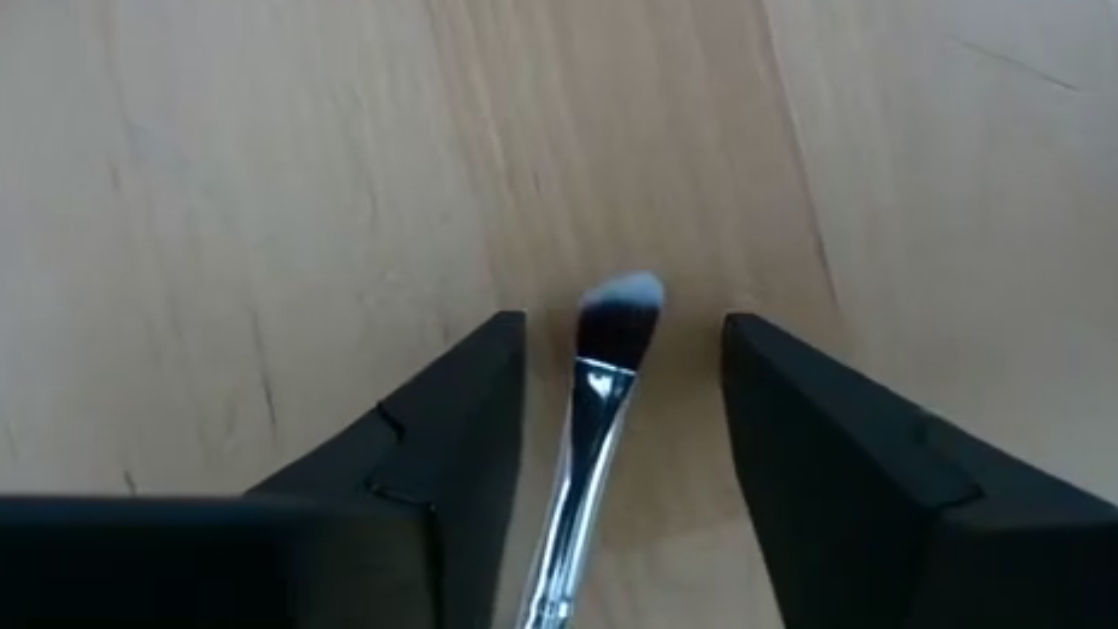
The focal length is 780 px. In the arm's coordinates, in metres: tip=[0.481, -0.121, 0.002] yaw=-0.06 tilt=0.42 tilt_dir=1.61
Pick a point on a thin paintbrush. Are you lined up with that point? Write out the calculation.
Thin paintbrush: pixel (593, 401)
Spot straight below the gripper: (621, 346)
Error right in the picture: about -0.004 m
Error up in the picture: about -0.007 m
Picture right, in the arm's axes = (cos(yaw), sin(yaw)) = (cos(-0.06), sin(-0.06)) = (0.998, -0.060)
Picture up, in the arm's axes = (-sin(yaw), cos(yaw)) = (0.060, 0.998)
Move = error right * picture right + error up * picture up = -0.004 * (0.998, -0.060) + (-0.007) * (0.060, 0.998) = (-0.004, -0.007) m
New position = tip + move = (0.481, -0.121) + (-0.004, -0.007) = (0.477, -0.128) m
Distance to move = sqrt((-0.004)^2 + (-0.007)^2) = 0.008 m
Lined up (within 0.02 m)? 0.008 < 0.02, so yes
